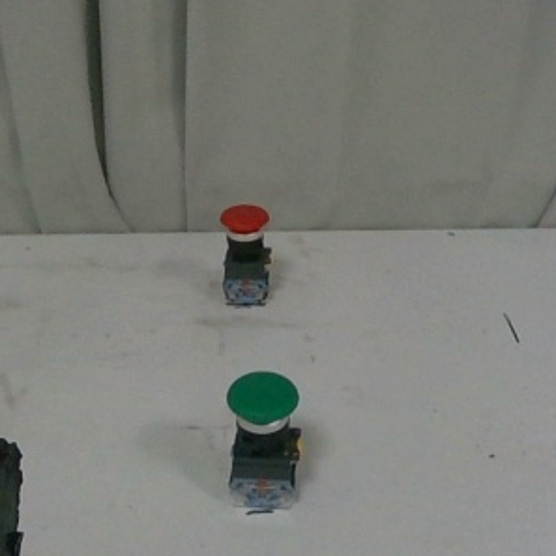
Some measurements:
**Who's closer to the camera, the red button at (242, 219) or the green button at (263, 397)?**
green button

**How wide must the gripper open to fit around the green button at (263, 397)? Use mm. Just the number.**
38

**Tell me how far it is between the red button at (242, 219) and the green button at (263, 397). Use mm. Just the number.**
210

